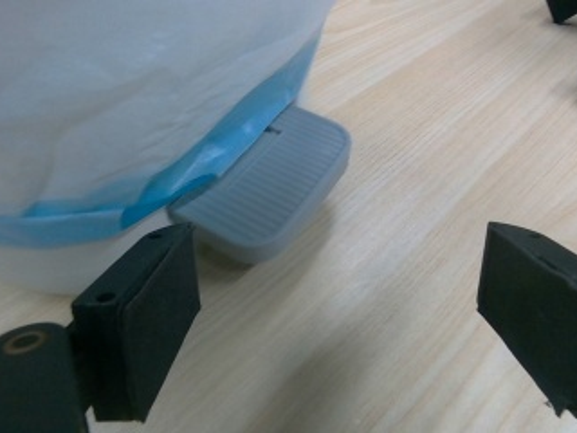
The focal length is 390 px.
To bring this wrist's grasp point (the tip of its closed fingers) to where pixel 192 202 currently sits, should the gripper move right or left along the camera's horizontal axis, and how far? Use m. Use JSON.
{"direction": "left", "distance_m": 0.047}

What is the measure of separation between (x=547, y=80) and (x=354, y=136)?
0.142 metres

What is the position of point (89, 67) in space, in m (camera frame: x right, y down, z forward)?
(-0.036, -0.027, 0.072)

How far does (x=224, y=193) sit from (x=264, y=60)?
0.162 feet

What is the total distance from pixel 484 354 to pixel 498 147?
0.114m

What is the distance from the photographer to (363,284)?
0.152m

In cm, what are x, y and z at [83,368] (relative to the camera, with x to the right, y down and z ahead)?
(-3.4, 2.5, 6.6)

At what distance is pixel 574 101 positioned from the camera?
0.226 m

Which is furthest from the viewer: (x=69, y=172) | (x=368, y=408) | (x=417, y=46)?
(x=417, y=46)

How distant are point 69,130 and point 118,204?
27 mm

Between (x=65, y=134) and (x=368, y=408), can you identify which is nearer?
(x=65, y=134)

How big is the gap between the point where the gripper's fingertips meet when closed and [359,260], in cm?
4.8

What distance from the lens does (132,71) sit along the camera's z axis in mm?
77

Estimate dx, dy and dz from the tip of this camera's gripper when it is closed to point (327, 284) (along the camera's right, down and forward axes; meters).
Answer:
(0.000, 0.019, 0.039)

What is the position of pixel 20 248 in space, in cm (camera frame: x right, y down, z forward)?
(-6.8, 0.8, 10.2)

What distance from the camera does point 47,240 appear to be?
0.330 ft

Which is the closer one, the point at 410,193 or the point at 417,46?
the point at 410,193

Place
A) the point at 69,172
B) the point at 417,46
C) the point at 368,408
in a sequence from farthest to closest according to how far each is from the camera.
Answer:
1. the point at 417,46
2. the point at 368,408
3. the point at 69,172

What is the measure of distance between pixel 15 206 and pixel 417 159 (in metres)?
0.164

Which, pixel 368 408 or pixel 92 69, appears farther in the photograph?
pixel 368 408

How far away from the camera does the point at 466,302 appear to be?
14.8 cm

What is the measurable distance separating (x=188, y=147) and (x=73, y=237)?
37mm

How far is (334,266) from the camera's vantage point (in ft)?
0.513

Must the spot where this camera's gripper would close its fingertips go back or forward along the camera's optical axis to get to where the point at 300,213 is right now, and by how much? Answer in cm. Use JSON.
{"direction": "forward", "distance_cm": 2.0}

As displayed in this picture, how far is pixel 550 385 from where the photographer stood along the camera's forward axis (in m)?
0.069

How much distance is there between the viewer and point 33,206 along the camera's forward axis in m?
0.092

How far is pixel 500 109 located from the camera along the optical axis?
0.715 ft
